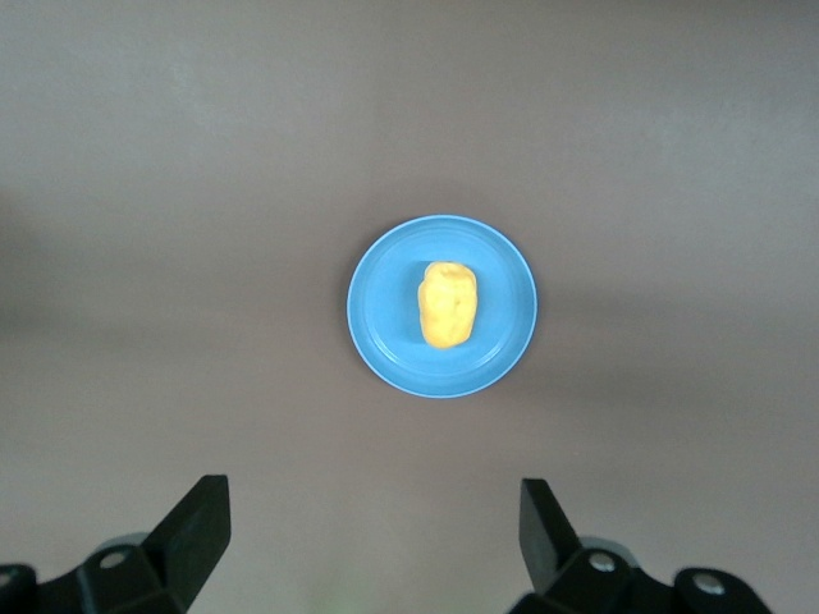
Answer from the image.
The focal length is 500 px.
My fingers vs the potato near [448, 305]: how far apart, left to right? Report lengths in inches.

1.9 in to the right, approximately.

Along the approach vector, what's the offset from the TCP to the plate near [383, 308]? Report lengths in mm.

About 372 mm.

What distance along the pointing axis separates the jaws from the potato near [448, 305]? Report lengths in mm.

Something like 322 mm.

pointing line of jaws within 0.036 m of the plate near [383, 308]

yes

